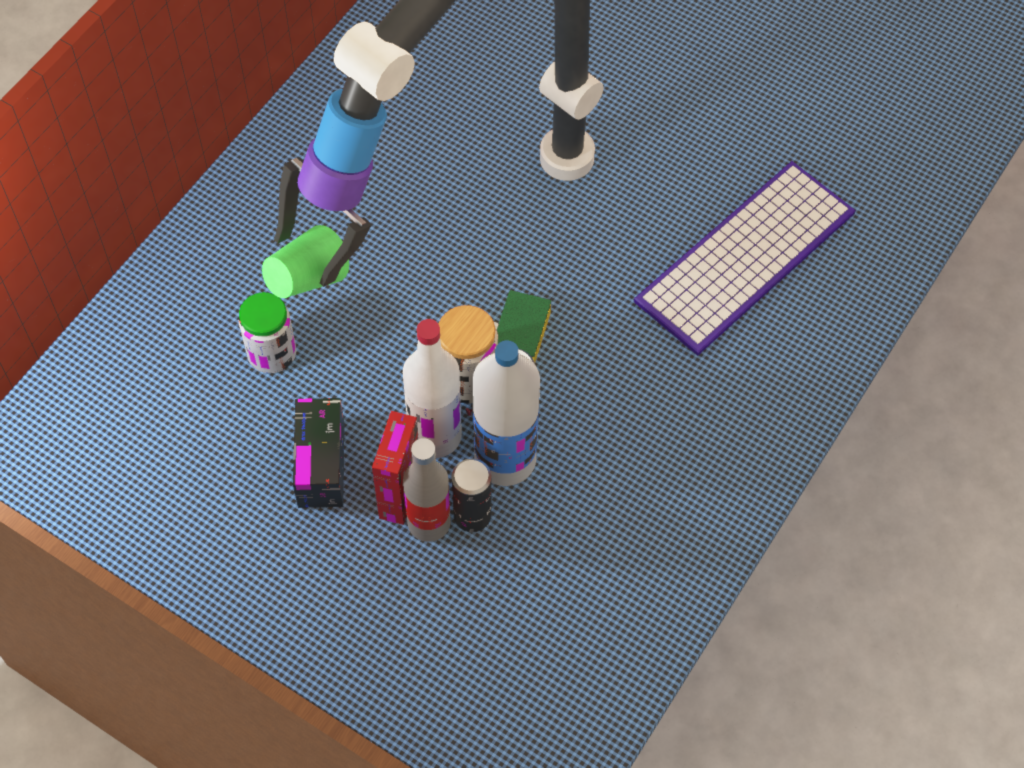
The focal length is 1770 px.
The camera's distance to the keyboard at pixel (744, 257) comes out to 2.66 meters.
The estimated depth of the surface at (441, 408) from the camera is 2.38 meters.
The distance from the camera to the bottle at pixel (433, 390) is 2.34 meters.
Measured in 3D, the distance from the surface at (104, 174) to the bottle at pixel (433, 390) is 0.62 meters.
